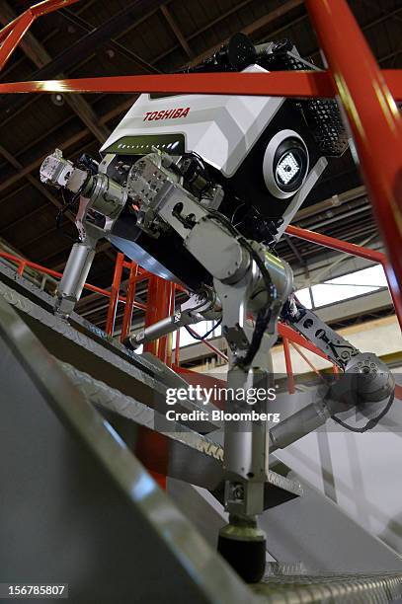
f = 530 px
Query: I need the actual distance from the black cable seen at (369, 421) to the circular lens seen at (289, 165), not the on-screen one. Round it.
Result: approx 25 in
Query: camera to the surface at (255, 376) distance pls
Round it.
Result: Roughly 30 in.
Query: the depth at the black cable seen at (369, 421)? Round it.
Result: Roughly 49 in.
